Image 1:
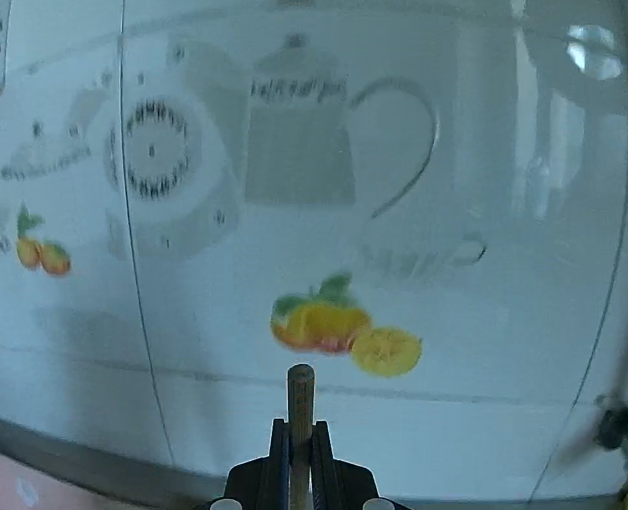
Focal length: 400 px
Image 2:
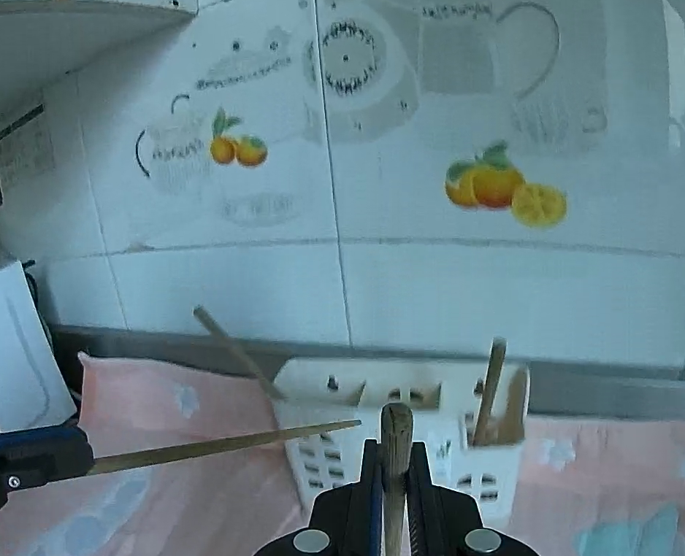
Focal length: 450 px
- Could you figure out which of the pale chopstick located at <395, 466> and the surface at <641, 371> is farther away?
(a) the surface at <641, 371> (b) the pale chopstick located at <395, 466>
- (a)
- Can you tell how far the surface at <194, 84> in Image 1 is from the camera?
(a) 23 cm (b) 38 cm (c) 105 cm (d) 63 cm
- (a)
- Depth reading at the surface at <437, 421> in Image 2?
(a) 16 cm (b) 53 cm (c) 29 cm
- (c)
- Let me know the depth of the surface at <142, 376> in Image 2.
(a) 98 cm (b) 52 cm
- (b)
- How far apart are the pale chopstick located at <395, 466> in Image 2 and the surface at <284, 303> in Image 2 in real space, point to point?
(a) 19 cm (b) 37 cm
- (b)
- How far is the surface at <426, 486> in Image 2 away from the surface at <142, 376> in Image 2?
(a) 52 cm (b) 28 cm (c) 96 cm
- (a)
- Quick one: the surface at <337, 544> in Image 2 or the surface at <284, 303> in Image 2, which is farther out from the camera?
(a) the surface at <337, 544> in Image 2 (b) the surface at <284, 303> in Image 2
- (b)
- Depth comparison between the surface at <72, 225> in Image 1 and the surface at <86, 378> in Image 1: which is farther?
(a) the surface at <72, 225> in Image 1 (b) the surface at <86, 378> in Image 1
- (b)
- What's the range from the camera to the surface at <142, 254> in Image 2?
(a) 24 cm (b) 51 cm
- (b)
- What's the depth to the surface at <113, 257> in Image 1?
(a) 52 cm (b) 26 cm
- (b)
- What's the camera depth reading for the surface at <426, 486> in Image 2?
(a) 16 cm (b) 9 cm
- (b)
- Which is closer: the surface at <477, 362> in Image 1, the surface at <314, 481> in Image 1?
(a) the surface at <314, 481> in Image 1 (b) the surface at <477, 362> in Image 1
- (a)
